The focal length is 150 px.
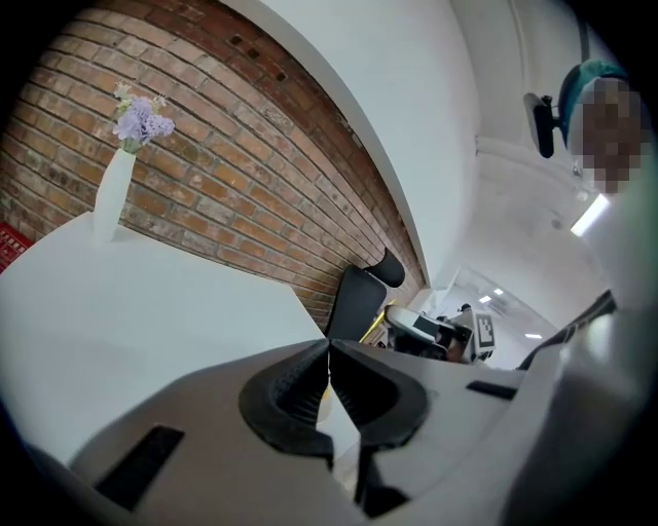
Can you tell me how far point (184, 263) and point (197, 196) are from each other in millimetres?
205

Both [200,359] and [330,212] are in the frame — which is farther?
[330,212]

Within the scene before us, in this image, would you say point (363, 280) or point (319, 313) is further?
point (319, 313)

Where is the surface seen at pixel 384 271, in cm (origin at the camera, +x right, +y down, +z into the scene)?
(30.9, 5.0, 83.6)

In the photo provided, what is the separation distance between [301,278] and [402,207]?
69.1 cm

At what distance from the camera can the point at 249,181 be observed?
43.0 cm

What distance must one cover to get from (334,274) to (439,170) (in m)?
0.959

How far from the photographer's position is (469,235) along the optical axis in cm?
226.9

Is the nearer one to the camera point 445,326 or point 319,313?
point 445,326

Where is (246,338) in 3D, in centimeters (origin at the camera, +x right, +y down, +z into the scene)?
(-20.1, 18.5, 33.0)

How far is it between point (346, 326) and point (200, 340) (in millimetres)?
765

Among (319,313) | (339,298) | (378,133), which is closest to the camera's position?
(378,133)

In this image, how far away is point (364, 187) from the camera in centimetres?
70.8

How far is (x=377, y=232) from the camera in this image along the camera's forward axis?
0.952 m

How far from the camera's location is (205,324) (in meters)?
0.281

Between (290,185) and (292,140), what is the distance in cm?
15.7

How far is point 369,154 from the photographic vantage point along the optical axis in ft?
1.872

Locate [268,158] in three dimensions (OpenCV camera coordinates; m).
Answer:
(-0.193, -0.337, 0.427)

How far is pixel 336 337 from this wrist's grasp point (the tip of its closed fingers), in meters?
0.820

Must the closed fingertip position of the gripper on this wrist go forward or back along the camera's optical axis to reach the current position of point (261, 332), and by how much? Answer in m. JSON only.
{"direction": "forward", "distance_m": 0.268}

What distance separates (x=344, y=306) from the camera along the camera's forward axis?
0.826m

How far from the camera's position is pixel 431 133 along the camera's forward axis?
1.886ft

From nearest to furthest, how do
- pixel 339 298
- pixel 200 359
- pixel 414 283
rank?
pixel 200 359 → pixel 339 298 → pixel 414 283

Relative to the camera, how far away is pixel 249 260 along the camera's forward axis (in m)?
0.561

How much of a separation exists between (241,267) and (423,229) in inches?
45.27

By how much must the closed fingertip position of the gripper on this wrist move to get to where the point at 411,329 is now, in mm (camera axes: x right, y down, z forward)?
(107, 39, 80)

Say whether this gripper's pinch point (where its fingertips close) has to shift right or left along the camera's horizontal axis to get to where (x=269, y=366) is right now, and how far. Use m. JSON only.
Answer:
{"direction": "left", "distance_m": 0.038}
